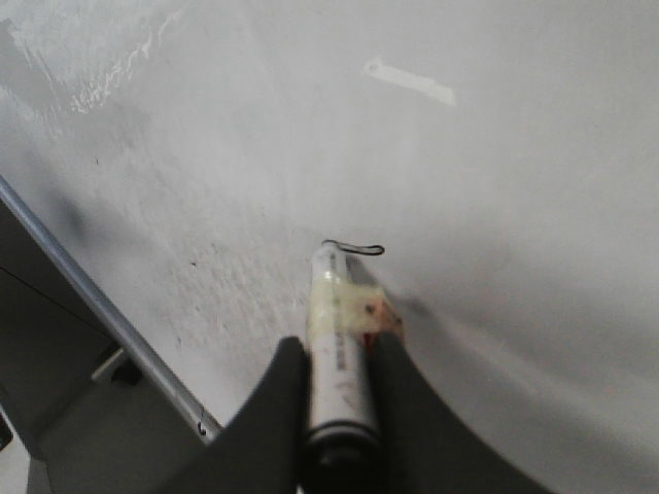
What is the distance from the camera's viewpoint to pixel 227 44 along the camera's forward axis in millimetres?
229

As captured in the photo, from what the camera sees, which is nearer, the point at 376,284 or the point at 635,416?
the point at 635,416

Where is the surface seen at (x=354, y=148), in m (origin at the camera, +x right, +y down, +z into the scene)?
(0.008, -0.034, 0.194)

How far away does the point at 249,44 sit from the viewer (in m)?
0.219

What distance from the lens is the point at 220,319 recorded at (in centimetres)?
27.4

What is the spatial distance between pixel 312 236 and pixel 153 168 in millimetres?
123

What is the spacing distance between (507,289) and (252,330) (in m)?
0.138

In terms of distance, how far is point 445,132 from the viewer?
16.9cm

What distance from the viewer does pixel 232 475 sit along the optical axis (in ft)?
0.212

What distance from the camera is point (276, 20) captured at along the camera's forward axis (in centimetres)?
20.7

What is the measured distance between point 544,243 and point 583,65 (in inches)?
2.04

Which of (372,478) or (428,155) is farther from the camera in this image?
(428,155)

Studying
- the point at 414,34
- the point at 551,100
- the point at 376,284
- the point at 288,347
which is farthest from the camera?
the point at 376,284

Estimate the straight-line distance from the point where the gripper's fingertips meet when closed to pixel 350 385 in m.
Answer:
0.025

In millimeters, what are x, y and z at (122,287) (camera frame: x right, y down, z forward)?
(-144, 35, 345)

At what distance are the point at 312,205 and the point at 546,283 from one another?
0.098 metres

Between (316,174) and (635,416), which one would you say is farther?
(316,174)

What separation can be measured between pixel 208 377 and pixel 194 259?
0.070 metres

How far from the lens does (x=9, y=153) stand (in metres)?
0.437

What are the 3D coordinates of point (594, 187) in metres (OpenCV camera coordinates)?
(0.074, -0.014, 0.144)

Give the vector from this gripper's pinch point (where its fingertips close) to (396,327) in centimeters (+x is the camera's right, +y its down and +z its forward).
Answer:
(2.1, -0.1, 5.4)

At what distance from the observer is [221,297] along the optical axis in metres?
0.270

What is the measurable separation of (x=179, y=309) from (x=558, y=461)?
21.4cm

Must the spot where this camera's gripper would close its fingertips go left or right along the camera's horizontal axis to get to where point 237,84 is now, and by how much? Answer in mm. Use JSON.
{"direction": "left", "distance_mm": 44}

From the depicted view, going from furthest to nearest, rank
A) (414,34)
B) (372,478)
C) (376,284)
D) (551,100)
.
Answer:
(376,284)
(414,34)
(551,100)
(372,478)

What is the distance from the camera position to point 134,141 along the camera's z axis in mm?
297

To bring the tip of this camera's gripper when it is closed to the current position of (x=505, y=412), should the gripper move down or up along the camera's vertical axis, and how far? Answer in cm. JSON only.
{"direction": "down", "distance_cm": 2.9}
